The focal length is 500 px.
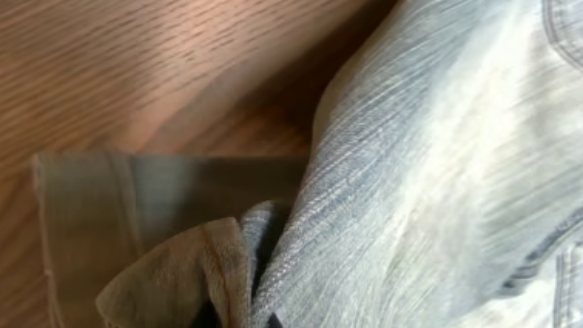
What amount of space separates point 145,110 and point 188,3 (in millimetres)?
66

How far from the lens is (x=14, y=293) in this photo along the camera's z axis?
275 mm

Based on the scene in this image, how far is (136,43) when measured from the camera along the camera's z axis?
0.896 ft

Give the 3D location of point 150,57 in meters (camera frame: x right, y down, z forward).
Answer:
(-0.081, -0.061, 0.276)

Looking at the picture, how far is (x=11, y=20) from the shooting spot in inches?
9.96

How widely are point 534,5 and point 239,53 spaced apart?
18.4cm

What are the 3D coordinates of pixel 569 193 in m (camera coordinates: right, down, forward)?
(0.175, 0.018, 0.337)

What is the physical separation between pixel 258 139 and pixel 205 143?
0.03 meters

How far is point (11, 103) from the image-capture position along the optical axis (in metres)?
0.26

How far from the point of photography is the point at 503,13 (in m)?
0.31

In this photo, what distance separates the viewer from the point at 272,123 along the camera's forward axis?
302 millimetres

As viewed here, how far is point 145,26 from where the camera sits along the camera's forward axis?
0.27 m

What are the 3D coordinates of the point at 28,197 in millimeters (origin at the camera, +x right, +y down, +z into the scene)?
(-149, 19, 269)

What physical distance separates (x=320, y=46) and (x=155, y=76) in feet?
0.33

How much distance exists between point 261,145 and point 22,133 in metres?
0.14

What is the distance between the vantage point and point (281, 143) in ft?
1.00

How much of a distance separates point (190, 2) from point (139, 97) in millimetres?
62

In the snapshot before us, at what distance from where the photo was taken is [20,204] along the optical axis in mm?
269
